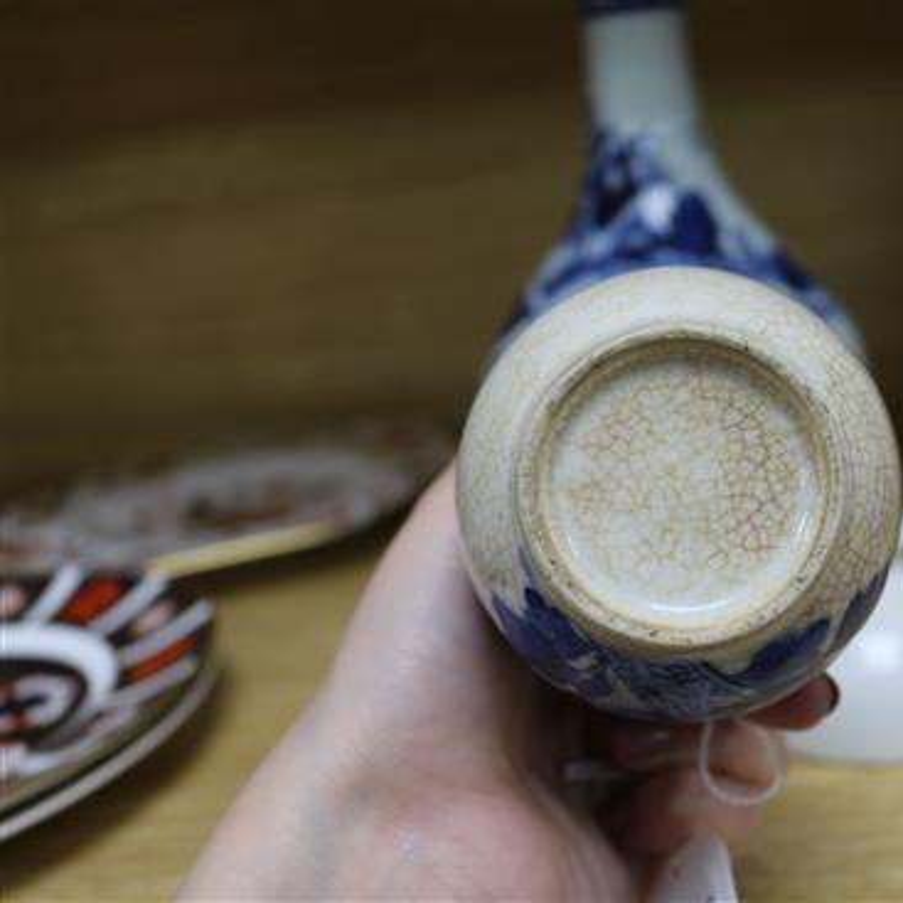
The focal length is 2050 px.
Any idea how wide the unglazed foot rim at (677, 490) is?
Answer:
roughly 6.3 cm
